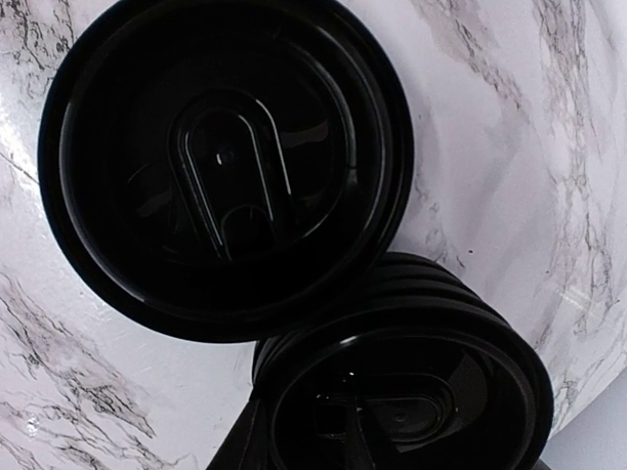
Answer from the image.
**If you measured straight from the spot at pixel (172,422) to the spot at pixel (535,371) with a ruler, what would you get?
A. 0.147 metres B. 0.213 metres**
A

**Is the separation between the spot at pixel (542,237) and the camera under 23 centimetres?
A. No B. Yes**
B

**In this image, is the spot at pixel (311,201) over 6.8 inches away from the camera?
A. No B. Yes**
A

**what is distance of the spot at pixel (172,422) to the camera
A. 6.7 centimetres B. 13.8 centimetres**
B

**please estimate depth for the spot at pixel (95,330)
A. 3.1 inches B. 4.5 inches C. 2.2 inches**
B

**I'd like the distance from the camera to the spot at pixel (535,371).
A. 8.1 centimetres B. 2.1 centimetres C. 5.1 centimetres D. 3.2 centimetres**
A

